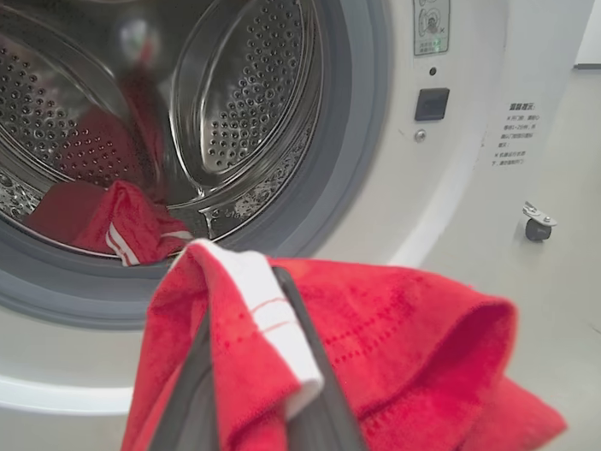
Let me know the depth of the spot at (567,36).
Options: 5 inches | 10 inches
10 inches
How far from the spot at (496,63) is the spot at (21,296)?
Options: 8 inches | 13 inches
13 inches
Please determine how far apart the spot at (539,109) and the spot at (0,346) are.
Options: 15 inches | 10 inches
15 inches
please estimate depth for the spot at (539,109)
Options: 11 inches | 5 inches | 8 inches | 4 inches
11 inches
